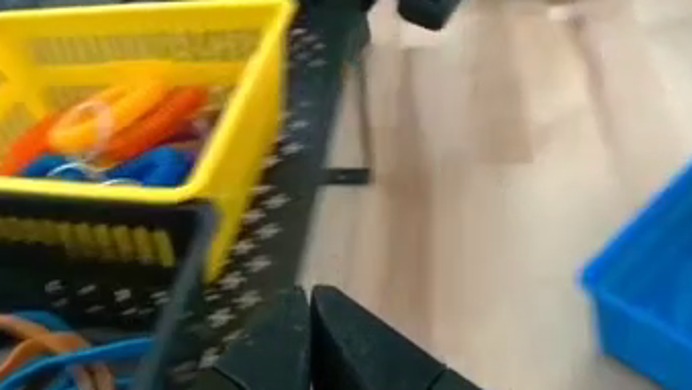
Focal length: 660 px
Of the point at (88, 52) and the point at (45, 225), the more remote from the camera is the point at (88, 52).
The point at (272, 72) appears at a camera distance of 9.9 inches.
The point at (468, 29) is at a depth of 23.5 inches.
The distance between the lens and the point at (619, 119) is 19.2 inches.
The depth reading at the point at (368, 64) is 22.7 inches.
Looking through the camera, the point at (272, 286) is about 9.2 inches away.
